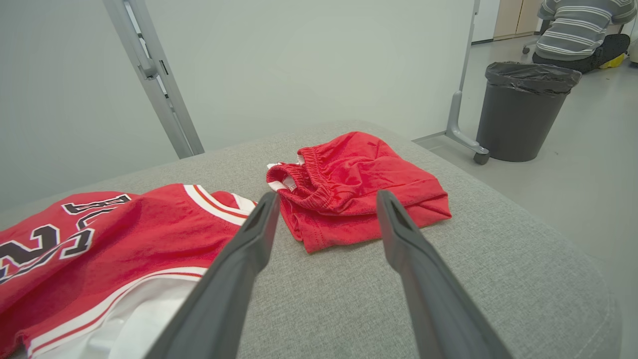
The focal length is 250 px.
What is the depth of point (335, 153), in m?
0.320
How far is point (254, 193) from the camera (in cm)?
31.2
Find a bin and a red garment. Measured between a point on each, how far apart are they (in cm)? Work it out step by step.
Bin: pixel (528, 89), depth: about 79.7 cm
Red garment: pixel (329, 185), depth: about 24.7 cm
Offset in the image plane: about 76.6 cm
Depth offset = 79.7 - 24.7 = 55.0 cm
Distance = sqrt(offset in the image plane^2 + depth offset^2) = sqrt(76.6^2 + 55.0^2) = 94.3 cm
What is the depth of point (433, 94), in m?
0.943
